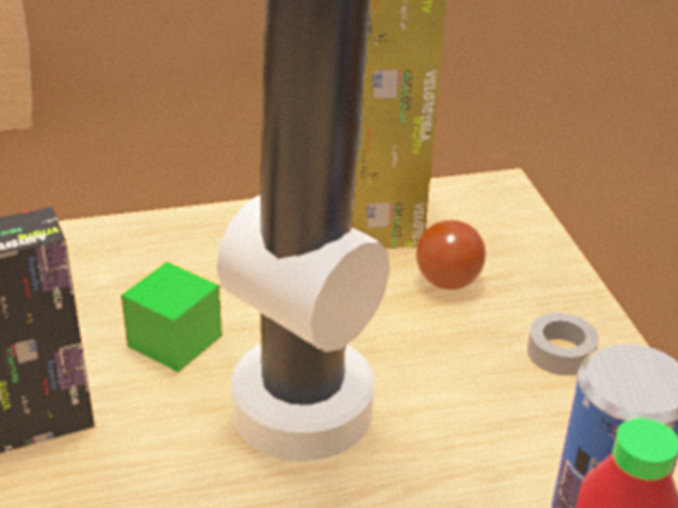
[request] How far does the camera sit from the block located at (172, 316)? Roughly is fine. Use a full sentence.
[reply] Looking through the camera, the block located at (172, 316) is about 760 millimeters away.
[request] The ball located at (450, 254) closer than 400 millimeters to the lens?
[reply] No
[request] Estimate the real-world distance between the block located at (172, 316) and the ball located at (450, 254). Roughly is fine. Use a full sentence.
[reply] Measured in 3D, the distance from the block located at (172, 316) to the ball located at (450, 254) is 223 millimeters.
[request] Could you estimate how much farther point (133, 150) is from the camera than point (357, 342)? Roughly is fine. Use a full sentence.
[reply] The distance from the camera to point (133, 150) exceeds that to point (357, 342) by 1849 millimeters.
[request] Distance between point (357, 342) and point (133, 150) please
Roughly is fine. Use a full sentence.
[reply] A straight line from point (357, 342) to point (133, 150) would be 1949 millimeters long.
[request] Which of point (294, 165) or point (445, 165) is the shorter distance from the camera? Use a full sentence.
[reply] Depth-wise, of point (294, 165) and point (445, 165), the nearer is point (294, 165).
